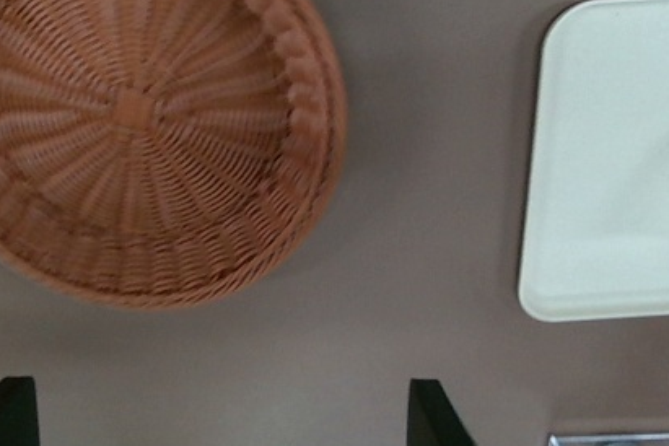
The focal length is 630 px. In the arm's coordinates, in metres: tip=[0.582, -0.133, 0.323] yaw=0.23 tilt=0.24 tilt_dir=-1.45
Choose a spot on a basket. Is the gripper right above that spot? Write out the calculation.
Basket: at (126, 98)
Where the gripper would land: (265, 88)
Offset right in the image ≈ -0.100 m
Offset up in the image ≈ -0.007 m
Image right, in the arm's axes = (cos(yaw), sin(yaw)) = (cos(0.23), sin(0.23)) = (0.974, 0.228)
Image up, in the arm's axes = (-sin(yaw), cos(yaw)) = (-0.228, 0.974)
Move = offset right * image right + offset up * image up = -0.100 * (0.974, 0.228) + (-0.007) * (-0.228, 0.974) = (-0.096, -0.030) m
New position = tip + move = (0.582, -0.133) + (-0.096, -0.030) = (0.486, -0.163) m
Length of the move = sqrt((-0.096)^2 + (-0.030)^2) = 0.101 m
Lined up (within 0.02 m)? 0.101 >= 0.02, so no
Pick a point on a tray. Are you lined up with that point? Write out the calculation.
Tray: at (629, 179)
Where the gripper would land: (265, 88)
Offset right in the image ≈ 0.280 m
Offset up in the image ≈ -0.077 m
Image right, in the arm's axes = (cos(yaw), sin(yaw)) = (cos(0.23), sin(0.23)) = (0.974, 0.228)
Image up, in the arm's axes = (-sin(yaw), cos(yaw)) = (-0.228, 0.974)
Move = offset right * image right + offset up * image up = 0.280 * (0.974, 0.228) + (-0.077) * (-0.228, 0.974) = (0.290, -0.011) m
New position = tip + move = (0.582, -0.133) + (0.290, -0.011) = (0.872, -0.144) m
Length of the move = sqrt(0.290^2 + (-0.011)^2) = 0.290 m
Lined up (within 0.02 m)? 0.290 >= 0.02, so no
